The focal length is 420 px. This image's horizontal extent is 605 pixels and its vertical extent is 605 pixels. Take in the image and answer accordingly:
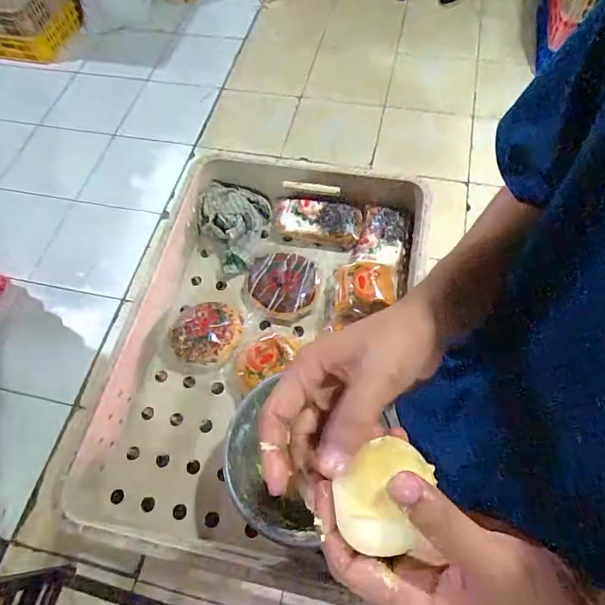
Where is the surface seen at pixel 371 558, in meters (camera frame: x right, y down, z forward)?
(0.036, 0.133, 0.217)

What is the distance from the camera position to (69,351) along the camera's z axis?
1.49 meters

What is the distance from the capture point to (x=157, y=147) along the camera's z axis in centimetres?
209.9

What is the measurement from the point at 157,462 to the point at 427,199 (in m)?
0.58

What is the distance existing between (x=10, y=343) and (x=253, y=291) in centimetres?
116.2

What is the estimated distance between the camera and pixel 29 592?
1.05 metres

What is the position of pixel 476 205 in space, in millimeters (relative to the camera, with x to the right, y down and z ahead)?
(703, -393, 1693)

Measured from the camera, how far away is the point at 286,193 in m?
0.79

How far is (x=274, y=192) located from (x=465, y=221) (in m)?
1.16

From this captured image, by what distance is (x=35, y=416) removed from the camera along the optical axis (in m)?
1.40

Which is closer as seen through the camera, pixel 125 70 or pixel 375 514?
pixel 375 514

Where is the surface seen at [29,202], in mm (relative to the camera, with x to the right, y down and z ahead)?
(-1154, -423, 1777)

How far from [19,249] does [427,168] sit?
184.2 cm

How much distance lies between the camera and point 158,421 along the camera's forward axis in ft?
2.09

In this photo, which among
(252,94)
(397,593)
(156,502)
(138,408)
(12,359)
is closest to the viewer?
(397,593)

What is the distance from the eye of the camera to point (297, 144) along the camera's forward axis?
1932 mm

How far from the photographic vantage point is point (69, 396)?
144.7 cm

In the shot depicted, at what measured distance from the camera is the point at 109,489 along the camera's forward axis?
0.59 m

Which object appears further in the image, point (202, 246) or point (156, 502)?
point (202, 246)

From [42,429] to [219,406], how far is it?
3.596ft

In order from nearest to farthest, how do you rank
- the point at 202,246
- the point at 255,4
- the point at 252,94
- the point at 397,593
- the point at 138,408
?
the point at 397,593 < the point at 138,408 < the point at 202,246 < the point at 252,94 < the point at 255,4

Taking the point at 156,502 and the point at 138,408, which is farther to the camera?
the point at 138,408

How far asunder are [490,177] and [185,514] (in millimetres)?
1669
